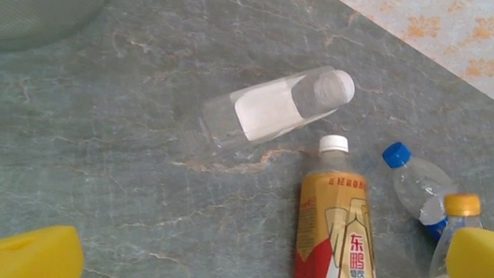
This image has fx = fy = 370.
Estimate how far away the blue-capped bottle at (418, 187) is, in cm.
43.5
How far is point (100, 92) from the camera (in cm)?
32.3
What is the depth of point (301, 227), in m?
0.354
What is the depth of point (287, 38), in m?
0.461
